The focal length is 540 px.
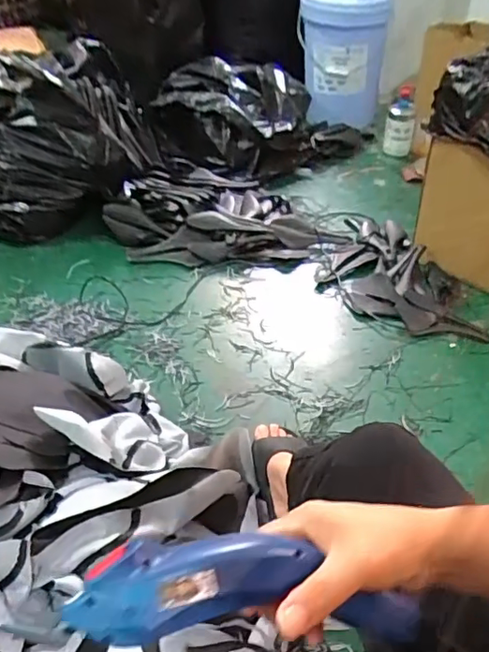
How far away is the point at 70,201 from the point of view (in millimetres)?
1562

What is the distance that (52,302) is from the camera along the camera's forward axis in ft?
4.63

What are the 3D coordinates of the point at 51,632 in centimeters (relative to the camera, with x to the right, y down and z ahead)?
(-25.1, 39.1, 64.9)

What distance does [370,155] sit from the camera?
194.6cm

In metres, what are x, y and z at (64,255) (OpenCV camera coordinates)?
(-0.462, -0.156, 1.588)

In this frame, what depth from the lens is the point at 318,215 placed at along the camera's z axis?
65.36 inches

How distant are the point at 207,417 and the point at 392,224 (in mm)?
832

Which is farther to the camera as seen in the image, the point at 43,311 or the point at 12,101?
the point at 12,101

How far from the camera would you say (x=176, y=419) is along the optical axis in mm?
1092

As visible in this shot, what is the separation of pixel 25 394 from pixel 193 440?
0.30 metres

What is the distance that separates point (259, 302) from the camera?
4.521ft

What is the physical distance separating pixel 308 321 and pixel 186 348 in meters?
0.29

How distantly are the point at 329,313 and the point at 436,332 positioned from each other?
0.829 ft

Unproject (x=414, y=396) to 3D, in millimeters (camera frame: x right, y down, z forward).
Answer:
(355, 149, 1108)

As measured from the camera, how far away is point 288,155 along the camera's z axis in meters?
1.84

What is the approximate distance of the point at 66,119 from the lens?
151.1cm

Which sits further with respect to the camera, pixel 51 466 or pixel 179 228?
pixel 179 228

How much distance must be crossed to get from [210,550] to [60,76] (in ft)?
4.50

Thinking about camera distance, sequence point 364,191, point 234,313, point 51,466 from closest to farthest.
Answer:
point 51,466 → point 234,313 → point 364,191

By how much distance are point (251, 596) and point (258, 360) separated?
948 millimetres

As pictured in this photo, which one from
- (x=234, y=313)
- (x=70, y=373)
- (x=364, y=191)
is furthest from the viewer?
(x=364, y=191)

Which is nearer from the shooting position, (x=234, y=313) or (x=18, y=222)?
(x=234, y=313)

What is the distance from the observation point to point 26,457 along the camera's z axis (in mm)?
805
